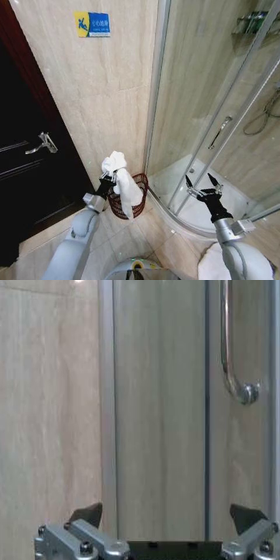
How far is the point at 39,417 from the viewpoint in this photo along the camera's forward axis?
642 mm

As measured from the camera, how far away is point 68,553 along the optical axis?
5.38 inches

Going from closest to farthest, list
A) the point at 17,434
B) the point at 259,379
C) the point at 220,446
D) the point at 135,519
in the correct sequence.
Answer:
1. the point at 259,379
2. the point at 220,446
3. the point at 17,434
4. the point at 135,519

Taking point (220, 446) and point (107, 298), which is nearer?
point (220, 446)

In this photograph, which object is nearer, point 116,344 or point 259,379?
point 259,379

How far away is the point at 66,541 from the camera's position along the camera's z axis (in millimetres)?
141

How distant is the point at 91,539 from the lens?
0.140 meters

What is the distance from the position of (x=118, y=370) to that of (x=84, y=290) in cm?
16.8

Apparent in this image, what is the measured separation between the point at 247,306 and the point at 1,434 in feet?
1.791

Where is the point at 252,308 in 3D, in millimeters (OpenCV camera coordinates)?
(126, -94, 296)

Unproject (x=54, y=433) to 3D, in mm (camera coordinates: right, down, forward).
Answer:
(-205, 24, 657)

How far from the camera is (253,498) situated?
1.006 feet

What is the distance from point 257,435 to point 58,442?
1.612ft

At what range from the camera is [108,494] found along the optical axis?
0.690 metres

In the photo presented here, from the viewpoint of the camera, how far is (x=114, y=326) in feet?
2.178

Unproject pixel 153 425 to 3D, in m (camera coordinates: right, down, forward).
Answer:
(0.030, 0.009, 0.603)

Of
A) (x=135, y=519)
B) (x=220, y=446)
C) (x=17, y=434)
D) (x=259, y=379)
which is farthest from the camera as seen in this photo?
(x=135, y=519)

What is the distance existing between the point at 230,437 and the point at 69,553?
239 mm

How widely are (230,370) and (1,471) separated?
1.762 feet

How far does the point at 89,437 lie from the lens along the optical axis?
27.21 inches

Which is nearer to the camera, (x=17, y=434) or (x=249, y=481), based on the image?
(x=249, y=481)

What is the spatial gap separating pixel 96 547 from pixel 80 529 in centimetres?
1.7

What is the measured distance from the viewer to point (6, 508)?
624 millimetres
